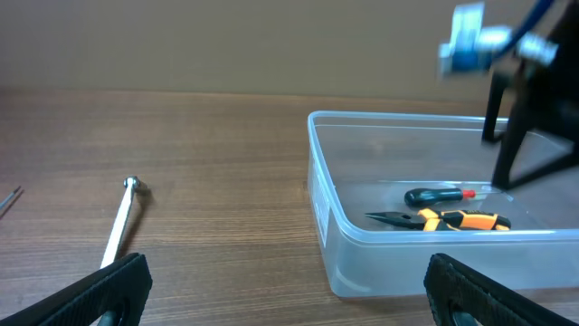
How much distance separates the camera from pixel (66,96), in cm? -> 52.8 cm from the camera.
Can you tell how far pixel (82,91) is from the camera, in cm? -> 55.0 cm from the camera.
Is the distance from the camera to pixel (255,100) smaller than the distance from the camera to pixel (341,193)? (Y/N) -> N
